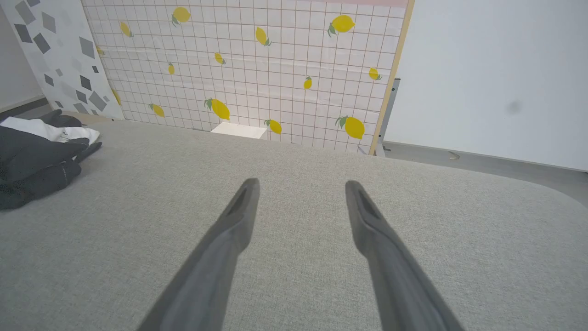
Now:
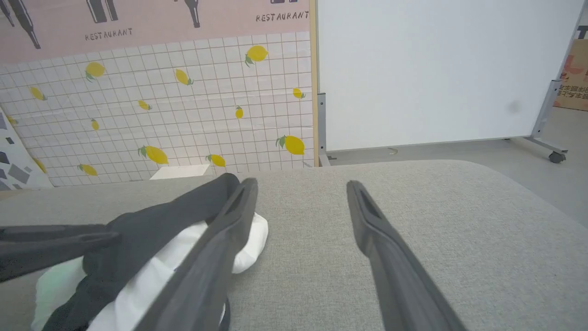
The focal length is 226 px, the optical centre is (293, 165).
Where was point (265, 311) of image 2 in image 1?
[351, 286]
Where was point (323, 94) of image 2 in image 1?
[397, 80]
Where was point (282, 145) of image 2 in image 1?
[341, 125]
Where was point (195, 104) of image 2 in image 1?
[266, 66]
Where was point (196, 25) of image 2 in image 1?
out of view
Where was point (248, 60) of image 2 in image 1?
[331, 30]
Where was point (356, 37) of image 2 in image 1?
[452, 24]
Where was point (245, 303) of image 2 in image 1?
[331, 273]
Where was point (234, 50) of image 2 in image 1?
[320, 16]
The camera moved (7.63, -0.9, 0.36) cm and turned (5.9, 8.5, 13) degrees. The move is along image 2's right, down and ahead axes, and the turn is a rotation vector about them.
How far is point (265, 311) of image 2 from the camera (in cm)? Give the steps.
In image 1: (351, 286)
Lens distortion: small
Without the rotation = (351, 286) rotated by (-5.9, -8.5, -13) degrees = (348, 299)
Parallax in x = 348 − 265 = 83 px
Pixels from centre = 348 − 293 = 55 px
Depth = (focal length × move right − pixels from centre × move ahead) / parallax = (226 × 7.63 − 55 × 0.36) / 83 = (1724.38 − 19.8) / 83 = 1704.58 / 83 = 20.5 cm
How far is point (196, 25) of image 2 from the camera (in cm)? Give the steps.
In image 1: out of view, so can't triangulate
Depth by eye ≈ 73.7 cm
